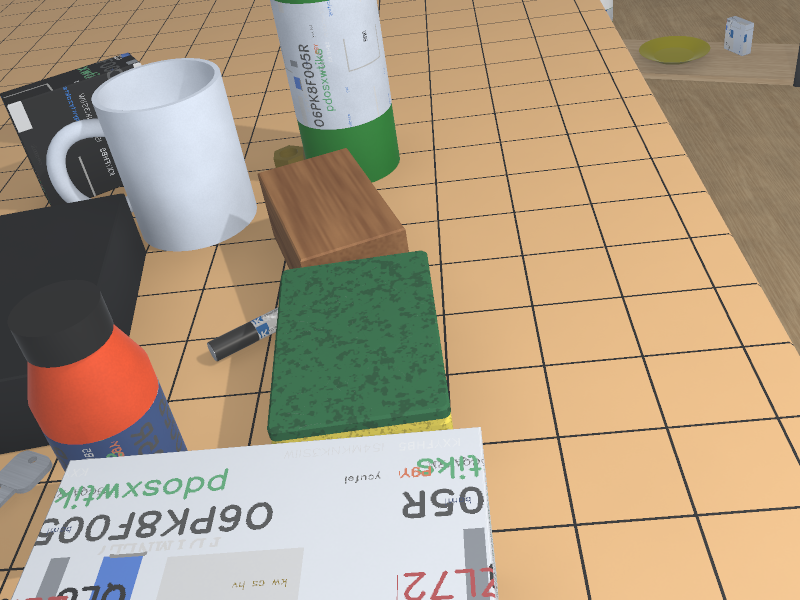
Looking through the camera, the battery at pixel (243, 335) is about 40.7cm away.
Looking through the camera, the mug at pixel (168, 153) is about 45.5cm away.
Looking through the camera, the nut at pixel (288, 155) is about 56.0cm away.
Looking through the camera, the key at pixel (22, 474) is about 36.1cm away.
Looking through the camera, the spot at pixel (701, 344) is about 37.3cm away.
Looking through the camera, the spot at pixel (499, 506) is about 31.8cm away.
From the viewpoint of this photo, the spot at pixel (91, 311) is 27.1cm away.
